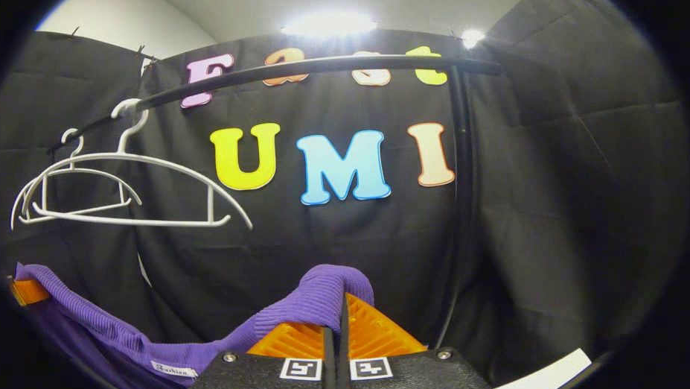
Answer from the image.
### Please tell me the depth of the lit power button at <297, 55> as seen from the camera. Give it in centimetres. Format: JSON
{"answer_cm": null}

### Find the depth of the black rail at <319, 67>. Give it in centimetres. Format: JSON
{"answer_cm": 22.1}

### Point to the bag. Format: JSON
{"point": null}

